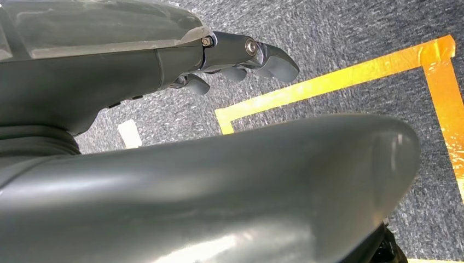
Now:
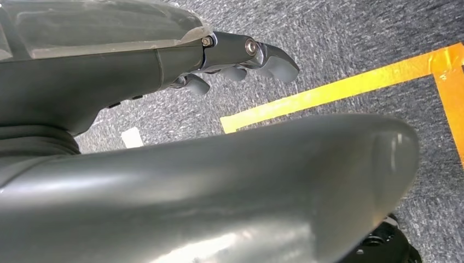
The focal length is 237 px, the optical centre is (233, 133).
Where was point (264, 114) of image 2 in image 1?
[257, 106]
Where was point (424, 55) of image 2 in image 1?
[414, 47]
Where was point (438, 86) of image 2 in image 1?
[427, 78]
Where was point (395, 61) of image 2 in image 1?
[386, 53]
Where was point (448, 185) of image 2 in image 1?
[435, 175]
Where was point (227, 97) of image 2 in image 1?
[221, 89]
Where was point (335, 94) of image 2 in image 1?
[327, 86]
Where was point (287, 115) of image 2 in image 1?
[280, 107]
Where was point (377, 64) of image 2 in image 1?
[368, 56]
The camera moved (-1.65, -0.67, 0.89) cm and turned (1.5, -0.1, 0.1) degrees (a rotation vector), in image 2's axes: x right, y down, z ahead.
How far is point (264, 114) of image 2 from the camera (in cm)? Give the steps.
In image 1: (257, 106)
Lens distortion: small
With the camera's turn undone = (257, 106) rotated by (-1.5, 0.1, -0.1) degrees = (257, 112)
Shift in x = 257 - 264 = -7 px, too small to triangulate
Estimated depth ≈ 69.4 cm
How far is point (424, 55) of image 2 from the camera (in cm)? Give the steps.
In image 1: (414, 47)
Lens distortion: small
With the camera's turn undone = (414, 47) rotated by (-1.5, 0.1, -0.1) degrees = (413, 54)
Shift in x = 413 - 424 = -11 px
Pixels from centre = 413 - 233 = 180 px
Depth = (focal length · move right - pixels from centre · move ahead) / shift = (237 · (-1.65) - 180 · 0.89) / (-11) = (-391.05 - 160.2) / (-11) = -551.25 / (-11) = 50.1 cm
